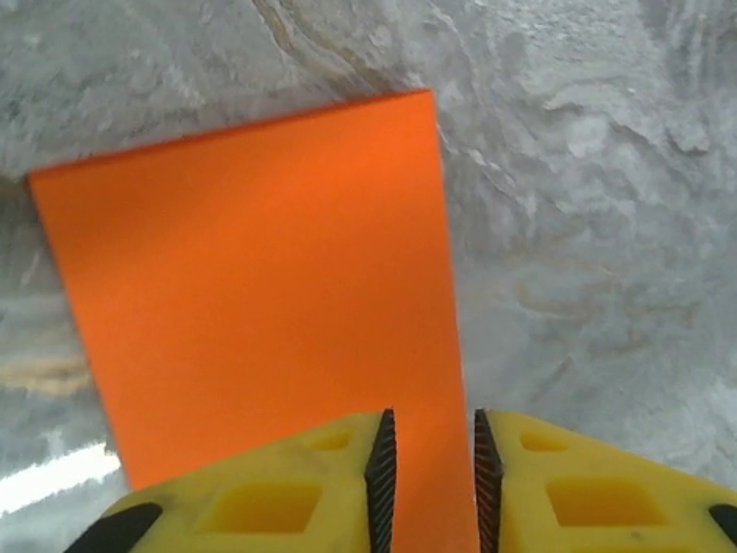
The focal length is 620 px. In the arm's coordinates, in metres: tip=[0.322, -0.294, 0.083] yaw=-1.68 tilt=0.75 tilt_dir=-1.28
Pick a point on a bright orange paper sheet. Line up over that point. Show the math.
Bright orange paper sheet: pixel (256, 271)
Spot straight below the gripper: (255, 330)
Gap right in the image ~ 0.000 m
Gap up in the image ~ 0.014 m
Image right, in the arm's axes = (cos(yaw), sin(yaw)) = (cos(-1.68), sin(-1.68)) = (-0.109, -0.994)
Image up, in the arm's axes = (-sin(yaw), cos(yaw)) = (0.994, -0.109)
Move = gap right * image right + gap up * image up = 0.000 * (-0.109, -0.994) + 0.014 * (0.994, -0.109) = (0.014, -0.002) m
Goal = tip + move = (0.322, -0.294) + (0.014, -0.002) = (0.336, -0.296) m
Distance to move = sqrt(0.014**2 + (-0.002)**2) = 0.014 m
Lined up before the move (within 0.02 m)? 0.014 < 0.02, so yes
